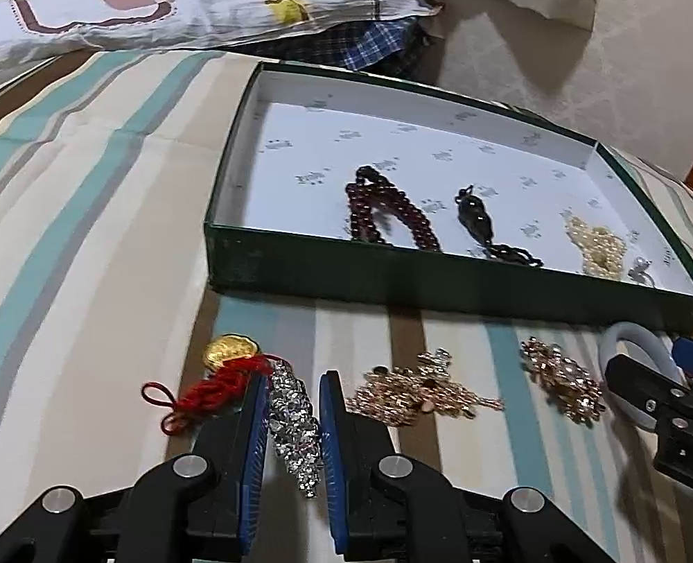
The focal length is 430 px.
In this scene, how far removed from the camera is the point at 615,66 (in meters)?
0.711

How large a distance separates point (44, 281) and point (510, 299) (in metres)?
0.222

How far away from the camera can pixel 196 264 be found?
0.617ft

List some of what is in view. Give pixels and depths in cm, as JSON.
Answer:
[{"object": "gold brooch", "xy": [416, 394], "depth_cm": 16.3}]

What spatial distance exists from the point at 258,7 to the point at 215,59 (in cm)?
35.0

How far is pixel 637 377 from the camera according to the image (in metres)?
0.160

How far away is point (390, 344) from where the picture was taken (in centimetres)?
18.1

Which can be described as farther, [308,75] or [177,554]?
[308,75]

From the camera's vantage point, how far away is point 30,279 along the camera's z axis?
158 mm

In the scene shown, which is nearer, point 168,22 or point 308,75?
point 308,75

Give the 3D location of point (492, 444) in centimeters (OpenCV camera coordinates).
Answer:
(6.0, 6.5, 15.7)

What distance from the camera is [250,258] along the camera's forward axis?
167 mm

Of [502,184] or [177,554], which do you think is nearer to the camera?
[177,554]

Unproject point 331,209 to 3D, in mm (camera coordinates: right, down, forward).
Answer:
(-8, -40, 236)

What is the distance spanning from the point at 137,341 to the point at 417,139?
262 mm

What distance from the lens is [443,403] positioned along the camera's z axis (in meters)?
0.164

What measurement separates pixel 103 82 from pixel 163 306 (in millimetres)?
277

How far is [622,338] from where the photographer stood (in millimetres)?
215
